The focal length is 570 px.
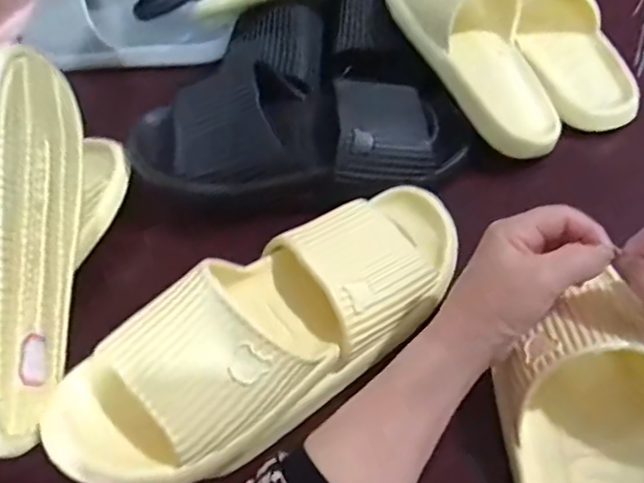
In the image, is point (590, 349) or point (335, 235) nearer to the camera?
point (590, 349)

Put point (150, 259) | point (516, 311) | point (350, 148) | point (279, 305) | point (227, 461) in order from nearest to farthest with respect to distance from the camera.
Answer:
1. point (516, 311)
2. point (227, 461)
3. point (279, 305)
4. point (350, 148)
5. point (150, 259)

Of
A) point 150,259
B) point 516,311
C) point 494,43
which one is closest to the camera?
point 516,311

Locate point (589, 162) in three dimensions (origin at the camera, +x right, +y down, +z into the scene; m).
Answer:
(0.257, -0.076, 0.525)

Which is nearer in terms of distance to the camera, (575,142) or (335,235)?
(335,235)

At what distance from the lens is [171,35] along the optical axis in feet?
2.218

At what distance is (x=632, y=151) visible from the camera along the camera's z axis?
523 mm

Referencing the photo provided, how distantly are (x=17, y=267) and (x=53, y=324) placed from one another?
0.167 feet

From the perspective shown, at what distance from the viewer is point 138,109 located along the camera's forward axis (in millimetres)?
723

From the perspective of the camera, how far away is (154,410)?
350mm

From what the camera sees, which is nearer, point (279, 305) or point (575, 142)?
point (279, 305)

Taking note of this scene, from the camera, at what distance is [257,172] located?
19.15 inches

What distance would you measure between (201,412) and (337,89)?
28.5 centimetres

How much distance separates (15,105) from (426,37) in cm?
33.4

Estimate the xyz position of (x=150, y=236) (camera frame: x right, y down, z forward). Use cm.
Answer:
(-17.0, -0.6, 59.7)

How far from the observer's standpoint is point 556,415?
1.187 ft

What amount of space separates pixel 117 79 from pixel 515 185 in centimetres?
48.4

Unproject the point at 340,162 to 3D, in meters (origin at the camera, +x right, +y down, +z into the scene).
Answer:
(0.017, -0.066, 0.475)

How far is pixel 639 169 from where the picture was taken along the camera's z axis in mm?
520

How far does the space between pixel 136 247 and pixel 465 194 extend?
1.092 feet

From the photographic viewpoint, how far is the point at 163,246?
0.600 m

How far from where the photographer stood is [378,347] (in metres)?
0.400

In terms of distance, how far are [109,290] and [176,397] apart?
0.289 m
